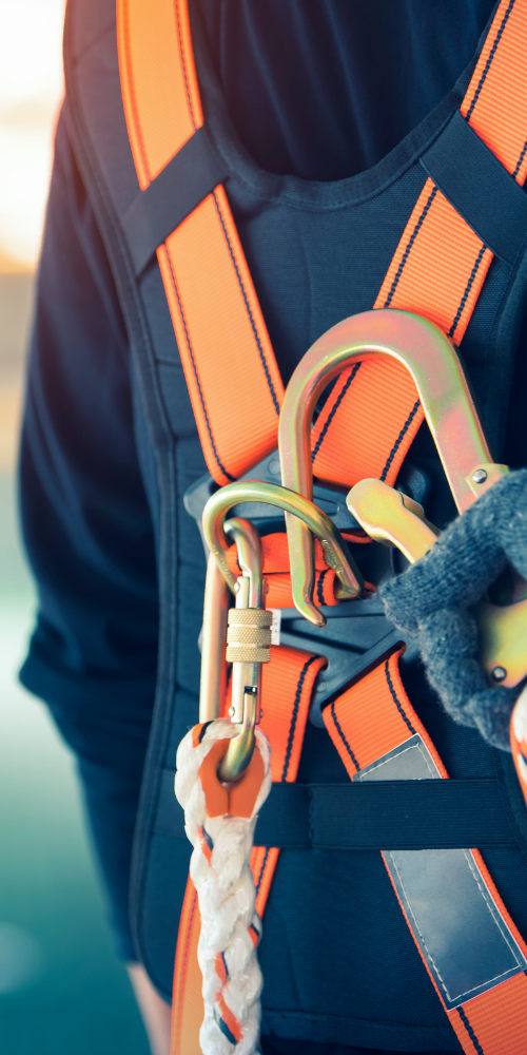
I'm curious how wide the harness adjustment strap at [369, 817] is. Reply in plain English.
3.8 cm, roughly.
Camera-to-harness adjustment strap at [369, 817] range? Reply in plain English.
The harness adjustment strap at [369, 817] sits about 55.1 cm away.
